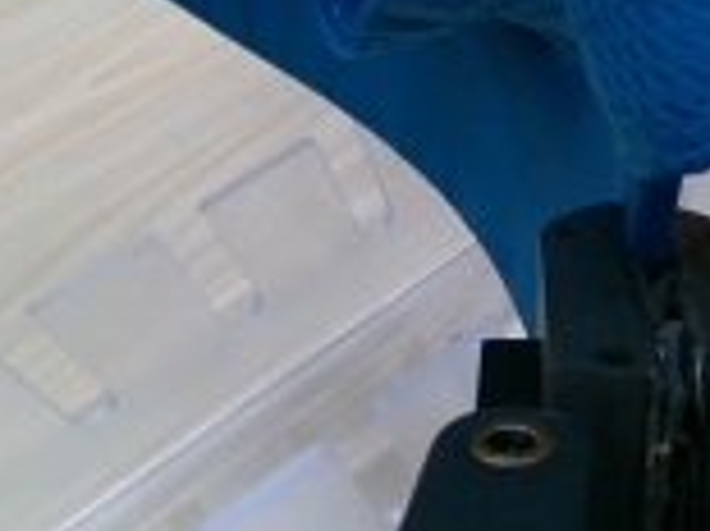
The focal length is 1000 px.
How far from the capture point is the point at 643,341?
0.08m

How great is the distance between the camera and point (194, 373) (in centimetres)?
24.5

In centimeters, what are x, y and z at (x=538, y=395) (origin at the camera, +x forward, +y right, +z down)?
(8.7, 1.6, 1.2)

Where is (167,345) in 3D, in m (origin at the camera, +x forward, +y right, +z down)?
(0.235, -0.040, 0.018)

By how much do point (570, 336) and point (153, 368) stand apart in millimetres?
165

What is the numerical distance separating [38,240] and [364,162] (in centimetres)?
12.3

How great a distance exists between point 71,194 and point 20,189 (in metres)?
0.02

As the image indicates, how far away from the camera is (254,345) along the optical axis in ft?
0.82

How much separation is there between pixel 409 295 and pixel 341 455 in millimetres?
95

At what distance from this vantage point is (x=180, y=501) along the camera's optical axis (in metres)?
0.25

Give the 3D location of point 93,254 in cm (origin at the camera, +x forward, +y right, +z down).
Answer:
(30.9, -7.3, -0.4)

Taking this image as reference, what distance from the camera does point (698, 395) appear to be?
0.254 ft

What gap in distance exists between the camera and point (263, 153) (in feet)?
1.05

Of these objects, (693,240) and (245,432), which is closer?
(693,240)

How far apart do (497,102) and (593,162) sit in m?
0.02

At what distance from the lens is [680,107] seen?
7.3 centimetres

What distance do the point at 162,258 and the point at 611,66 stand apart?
155mm

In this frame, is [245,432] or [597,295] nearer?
[597,295]

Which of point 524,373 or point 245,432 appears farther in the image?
point 245,432

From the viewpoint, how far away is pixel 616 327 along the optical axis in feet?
0.28

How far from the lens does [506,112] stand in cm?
16.4
